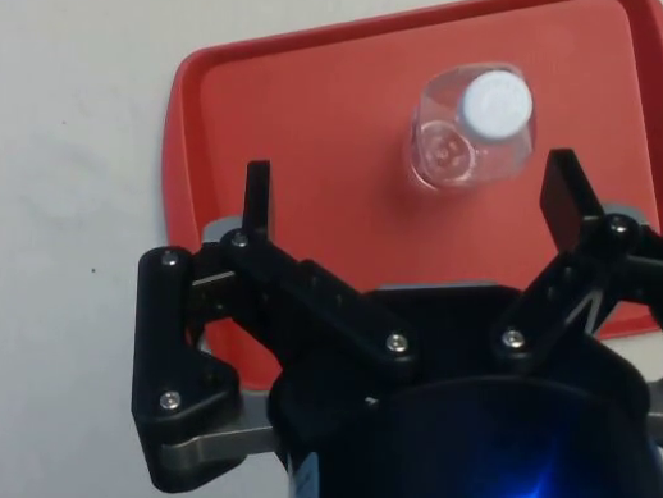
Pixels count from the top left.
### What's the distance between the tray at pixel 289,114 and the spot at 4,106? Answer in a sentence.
That's roughly 219 mm.

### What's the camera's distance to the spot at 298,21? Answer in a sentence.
The spot at 298,21 sits about 591 mm away.

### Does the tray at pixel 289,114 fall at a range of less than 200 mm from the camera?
no

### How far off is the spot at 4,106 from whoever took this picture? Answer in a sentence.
The spot at 4,106 sits about 599 mm away.

